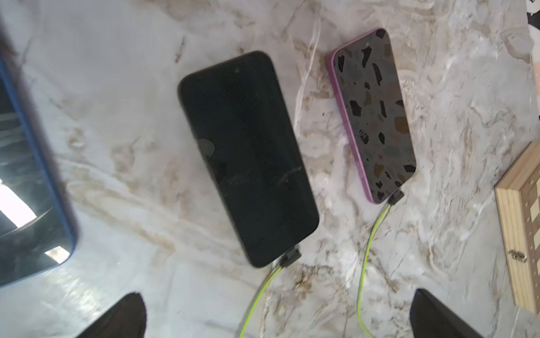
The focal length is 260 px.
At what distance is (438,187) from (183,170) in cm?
29.5

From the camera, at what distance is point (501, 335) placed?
1.481 ft

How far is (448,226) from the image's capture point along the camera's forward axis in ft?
1.100

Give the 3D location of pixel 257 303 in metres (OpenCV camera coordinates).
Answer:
(-0.010, 0.105, 0.227)

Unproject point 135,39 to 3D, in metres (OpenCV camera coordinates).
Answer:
(-0.082, -0.074, 0.160)

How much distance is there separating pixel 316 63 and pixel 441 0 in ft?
0.588

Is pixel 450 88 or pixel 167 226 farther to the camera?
pixel 450 88

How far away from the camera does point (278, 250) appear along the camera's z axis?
0.725 ft

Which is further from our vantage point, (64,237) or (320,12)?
(320,12)

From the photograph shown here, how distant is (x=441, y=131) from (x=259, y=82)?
0.786ft

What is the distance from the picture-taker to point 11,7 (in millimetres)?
136

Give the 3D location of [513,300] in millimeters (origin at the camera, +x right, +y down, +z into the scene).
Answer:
(421, 210, 452)

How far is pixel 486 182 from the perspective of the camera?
363 millimetres

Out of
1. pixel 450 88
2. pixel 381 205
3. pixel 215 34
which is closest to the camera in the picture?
pixel 215 34

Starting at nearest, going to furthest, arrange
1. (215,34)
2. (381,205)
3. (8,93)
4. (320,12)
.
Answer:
(8,93), (215,34), (320,12), (381,205)

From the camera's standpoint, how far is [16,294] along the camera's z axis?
0.513ft

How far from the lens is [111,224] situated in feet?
0.561

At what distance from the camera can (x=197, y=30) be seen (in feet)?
0.570

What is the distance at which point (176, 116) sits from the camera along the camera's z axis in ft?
0.580

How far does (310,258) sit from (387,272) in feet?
0.365

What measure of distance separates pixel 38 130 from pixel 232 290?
0.530 feet

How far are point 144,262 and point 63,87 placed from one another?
11.1 centimetres

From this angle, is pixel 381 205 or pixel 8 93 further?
pixel 381 205
